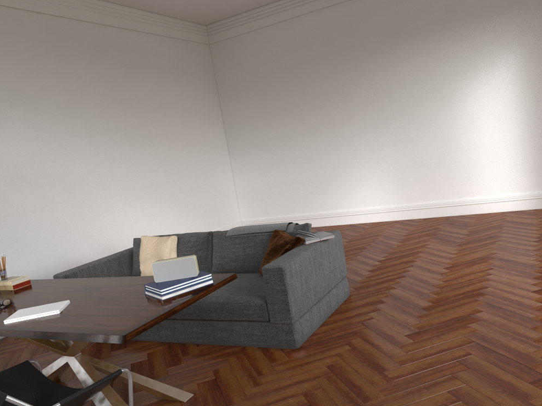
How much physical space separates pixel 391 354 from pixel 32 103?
16.5 feet

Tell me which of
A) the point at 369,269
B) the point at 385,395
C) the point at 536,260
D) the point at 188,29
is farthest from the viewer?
the point at 188,29

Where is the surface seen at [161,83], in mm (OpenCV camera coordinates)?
(-1782, -1947, 7972)

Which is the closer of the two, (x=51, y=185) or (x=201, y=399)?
(x=201, y=399)

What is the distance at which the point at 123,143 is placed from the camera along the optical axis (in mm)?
7110

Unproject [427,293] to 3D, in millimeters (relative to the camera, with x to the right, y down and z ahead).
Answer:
(1408, 814, 4354)

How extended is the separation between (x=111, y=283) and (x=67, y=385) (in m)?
0.93

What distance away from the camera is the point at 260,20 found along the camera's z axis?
8649mm

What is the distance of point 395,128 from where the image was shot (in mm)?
7918

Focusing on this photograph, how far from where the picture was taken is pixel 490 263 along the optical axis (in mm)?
4924

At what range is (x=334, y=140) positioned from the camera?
27.7 feet

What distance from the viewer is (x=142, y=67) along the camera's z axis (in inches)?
300

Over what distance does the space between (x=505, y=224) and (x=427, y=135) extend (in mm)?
1914

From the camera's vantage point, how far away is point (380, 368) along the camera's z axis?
3115 mm

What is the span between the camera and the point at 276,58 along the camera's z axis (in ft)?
28.5

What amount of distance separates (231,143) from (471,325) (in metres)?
6.63

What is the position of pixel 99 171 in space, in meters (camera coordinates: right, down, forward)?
(-2.35, -0.43, 6.67)

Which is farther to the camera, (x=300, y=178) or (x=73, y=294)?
(x=300, y=178)

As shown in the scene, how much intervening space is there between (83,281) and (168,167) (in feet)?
14.3

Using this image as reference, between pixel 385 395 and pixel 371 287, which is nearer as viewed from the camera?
pixel 385 395

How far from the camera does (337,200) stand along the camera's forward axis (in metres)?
8.60

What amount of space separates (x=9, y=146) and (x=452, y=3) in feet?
20.7

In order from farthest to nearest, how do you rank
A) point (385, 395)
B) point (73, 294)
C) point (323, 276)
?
point (323, 276) > point (73, 294) > point (385, 395)
